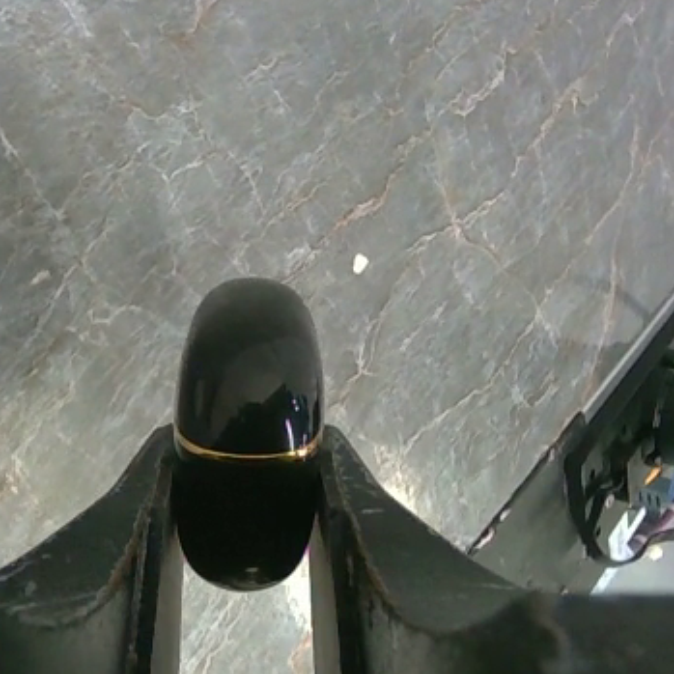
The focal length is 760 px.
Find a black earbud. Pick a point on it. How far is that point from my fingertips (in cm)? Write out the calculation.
Where the fingertips would meet: pixel (251, 444), depth: about 14.9 cm
Black earbud: pixel (246, 423), depth: about 10.8 cm
Ahead = object depth - fingertip depth = 10.8 - 14.9 = -4.1 cm
Right of the fingertips: about 0.0 cm
Down from the fingertips: about -0.8 cm
Total distance = sqrt(ahead^2 + right^2 + down^2) = sqrt((-4.1)^2 + 0.0^2 + (-0.8)^2) = 4.2 cm
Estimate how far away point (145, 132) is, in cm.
18.2
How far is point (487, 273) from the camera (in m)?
0.302
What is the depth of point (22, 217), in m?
0.164
